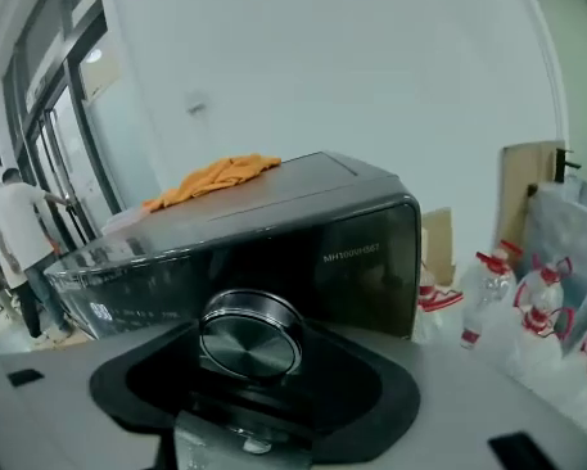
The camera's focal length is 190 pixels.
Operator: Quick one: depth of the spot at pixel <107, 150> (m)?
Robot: 1.14 m
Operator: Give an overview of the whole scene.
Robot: A dark appliance with a round metallic knob on its front stands in a room with pale walls, and a crumpled cloth lies on top of it. On the right are clear plastic bottles with red caps and handles, along with some cardboard. On the left, people are near glass doors.
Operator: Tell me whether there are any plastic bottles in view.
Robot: Yes, there are clear plastic bottles on the right.
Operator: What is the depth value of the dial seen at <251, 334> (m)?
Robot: 0.09 m
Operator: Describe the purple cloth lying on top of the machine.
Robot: The cloth on top of the machine is orange, not purple.
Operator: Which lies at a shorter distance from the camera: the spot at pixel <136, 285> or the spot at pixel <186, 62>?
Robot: The spot at pixel <136, 285>
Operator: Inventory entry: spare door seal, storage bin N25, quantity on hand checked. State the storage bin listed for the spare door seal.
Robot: Bin N25
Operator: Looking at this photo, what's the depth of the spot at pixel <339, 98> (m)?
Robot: 0.68 m
